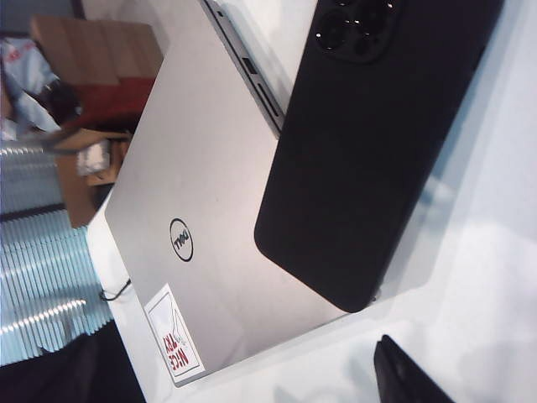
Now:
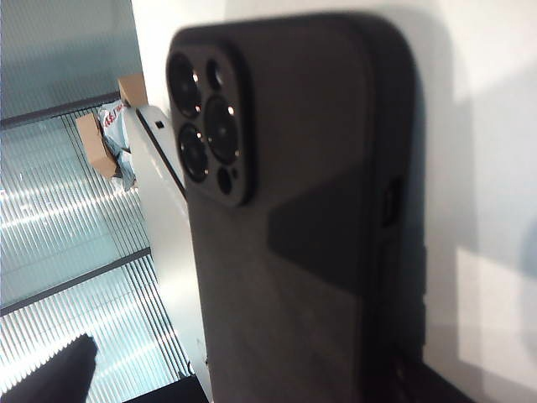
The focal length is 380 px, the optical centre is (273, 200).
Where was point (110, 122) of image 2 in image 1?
[15, 58]
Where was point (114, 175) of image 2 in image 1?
[8, 117]
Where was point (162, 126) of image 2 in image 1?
[221, 15]
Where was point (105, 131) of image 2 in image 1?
[7, 67]
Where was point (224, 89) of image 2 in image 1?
out of view
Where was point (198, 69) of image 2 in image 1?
out of view
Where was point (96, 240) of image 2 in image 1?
out of view
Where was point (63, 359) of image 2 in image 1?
on the gripper
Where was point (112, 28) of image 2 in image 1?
out of view
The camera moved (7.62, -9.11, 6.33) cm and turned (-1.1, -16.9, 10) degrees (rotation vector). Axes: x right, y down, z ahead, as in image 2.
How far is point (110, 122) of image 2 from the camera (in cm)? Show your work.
Same point in image 1: (15, 58)
Lens distortion: small
Corrected for the turn = (15, 58) rotated by (1.1, 16.9, -10) degrees = (136, 102)
Parallax in x = 136 − 110 = 26 px
Pixels from centre = 136 − 273 = -137 px
Depth = (focal length × move right − pixels from centre × move ahead) ÷ parallax = (380 × 7.62 − (-137) × 6.33) ÷ 26 = (2895.6 − (-867.21)) ÷ 26 = 3762.81 ÷ 26 = 144.7 cm
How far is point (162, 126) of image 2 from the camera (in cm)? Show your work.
Same point in image 1: (221, 15)
Lens distortion: small
Corrected for the turn = (221, 15) rotated by (1.1, 16.9, -10) degrees = (301, 10)
Parallax in x = 301 − 162 = 139 px
Pixels from centre = 301 − 273 = 28 px
Depth = (focal length × move right − pixels from centre × move ahead) ÷ parallax = (380 × 7.62 − 28 × 6.33) ÷ 139 = (2895.6 − 177.24) ÷ 139 = 2718.36 ÷ 139 = 19.6 cm
